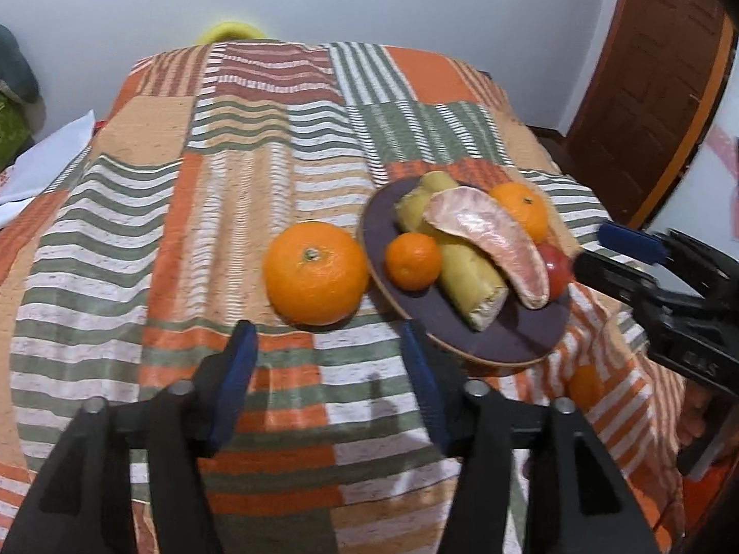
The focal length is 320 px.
> Before I do anything, I need to know how wide the large orange at column 314, row 269 is. Use inches. Roughly is fine. Number only.
2
> Let me know the depth of the peeled pomelo segment at column 467, row 213. Use inches. Roughly is fine. Number only.
8
